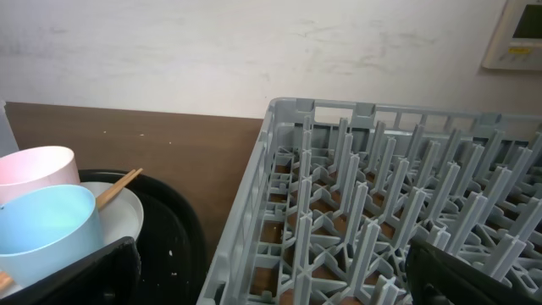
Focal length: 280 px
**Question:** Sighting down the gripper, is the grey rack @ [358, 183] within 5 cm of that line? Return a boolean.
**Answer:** false

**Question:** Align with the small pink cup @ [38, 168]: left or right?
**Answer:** left

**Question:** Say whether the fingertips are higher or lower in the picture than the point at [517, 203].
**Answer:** lower

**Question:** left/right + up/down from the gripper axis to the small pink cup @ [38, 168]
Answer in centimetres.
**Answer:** 25.4 left and 6.9 down

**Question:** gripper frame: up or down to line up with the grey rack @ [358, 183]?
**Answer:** down

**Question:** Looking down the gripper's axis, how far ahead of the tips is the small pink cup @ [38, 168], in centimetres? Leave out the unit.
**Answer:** 19.1

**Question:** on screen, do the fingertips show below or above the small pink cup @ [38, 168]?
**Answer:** below

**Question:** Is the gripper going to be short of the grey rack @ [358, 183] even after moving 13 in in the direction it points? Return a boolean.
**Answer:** false

